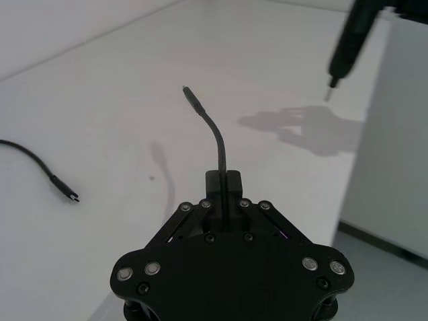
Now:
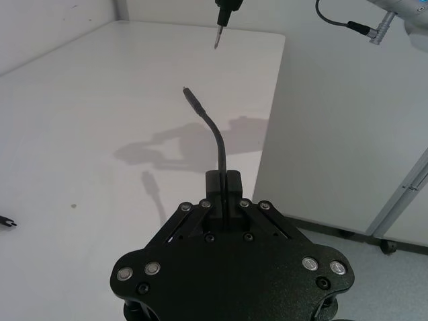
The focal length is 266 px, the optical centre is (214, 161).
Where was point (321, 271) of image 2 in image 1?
on the gripper
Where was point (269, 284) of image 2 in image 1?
on the gripper
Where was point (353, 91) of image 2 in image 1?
out of view
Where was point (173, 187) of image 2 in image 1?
[256, 175]
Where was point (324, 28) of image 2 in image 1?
out of view
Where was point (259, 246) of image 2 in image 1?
on the gripper
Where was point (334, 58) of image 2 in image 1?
out of view
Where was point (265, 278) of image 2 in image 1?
on the gripper
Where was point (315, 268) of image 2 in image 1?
on the gripper
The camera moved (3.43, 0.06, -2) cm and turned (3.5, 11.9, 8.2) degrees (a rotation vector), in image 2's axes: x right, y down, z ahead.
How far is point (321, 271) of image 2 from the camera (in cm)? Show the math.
Match in image 1: it moves with the camera, so can't triangulate
Estimated depth ≈ 10.2 cm
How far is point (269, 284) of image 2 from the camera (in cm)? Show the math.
Match in image 1: it moves with the camera, so can't triangulate
Estimated depth ≈ 9.9 cm
